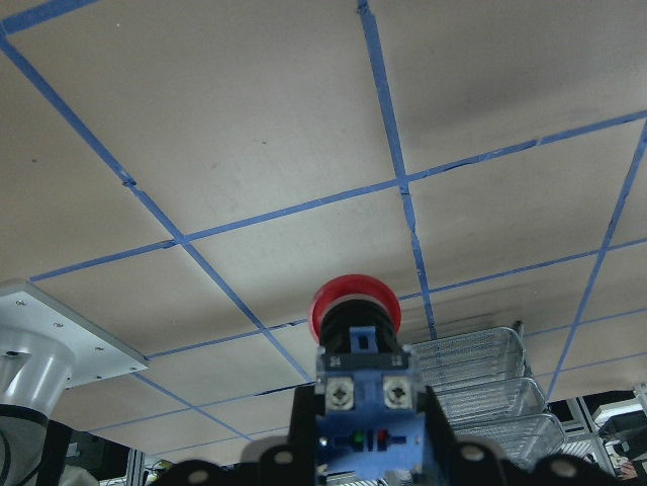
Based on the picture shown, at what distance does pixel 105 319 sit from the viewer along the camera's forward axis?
24.33 inches

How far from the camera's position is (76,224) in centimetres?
46.6

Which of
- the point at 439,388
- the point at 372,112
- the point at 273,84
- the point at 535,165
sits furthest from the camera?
the point at 439,388

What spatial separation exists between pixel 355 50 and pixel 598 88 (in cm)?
22.1

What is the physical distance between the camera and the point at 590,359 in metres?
0.957

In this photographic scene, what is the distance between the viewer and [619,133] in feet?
1.470

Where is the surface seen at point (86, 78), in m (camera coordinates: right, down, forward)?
(-0.178, -0.120, 0.343)

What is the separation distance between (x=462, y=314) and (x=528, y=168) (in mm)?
311

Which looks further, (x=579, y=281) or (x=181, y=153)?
(x=579, y=281)

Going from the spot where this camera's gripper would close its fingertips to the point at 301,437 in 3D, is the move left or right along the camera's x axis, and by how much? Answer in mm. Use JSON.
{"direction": "left", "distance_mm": 19}

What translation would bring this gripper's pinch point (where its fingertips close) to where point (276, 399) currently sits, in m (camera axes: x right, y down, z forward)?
(-0.115, 0.256, 0.776)

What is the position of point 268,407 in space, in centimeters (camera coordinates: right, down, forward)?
(-12.3, 34.3, 97.1)

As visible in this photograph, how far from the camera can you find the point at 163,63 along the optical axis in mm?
340

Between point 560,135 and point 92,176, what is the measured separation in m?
0.434

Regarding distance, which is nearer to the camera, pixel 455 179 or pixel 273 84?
pixel 273 84

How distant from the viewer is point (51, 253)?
49.8cm

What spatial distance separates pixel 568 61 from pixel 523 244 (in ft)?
0.855

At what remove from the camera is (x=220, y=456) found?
4.063 feet

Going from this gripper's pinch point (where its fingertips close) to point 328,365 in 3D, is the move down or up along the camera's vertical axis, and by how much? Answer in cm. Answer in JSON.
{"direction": "up", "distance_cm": 2.3}

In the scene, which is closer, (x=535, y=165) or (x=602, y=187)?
(x=535, y=165)

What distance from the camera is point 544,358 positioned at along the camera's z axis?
36.29 inches

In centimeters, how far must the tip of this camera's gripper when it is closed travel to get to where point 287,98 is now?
28.1

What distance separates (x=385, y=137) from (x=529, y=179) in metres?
0.175

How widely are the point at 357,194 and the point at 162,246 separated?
0.219 m

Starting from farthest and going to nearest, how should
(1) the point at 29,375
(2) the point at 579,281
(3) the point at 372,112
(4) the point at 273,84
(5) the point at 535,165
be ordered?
(2) the point at 579,281
(1) the point at 29,375
(5) the point at 535,165
(3) the point at 372,112
(4) the point at 273,84

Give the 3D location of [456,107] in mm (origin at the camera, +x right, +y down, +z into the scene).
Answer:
(111, -116, 403)

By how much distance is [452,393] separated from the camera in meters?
0.753
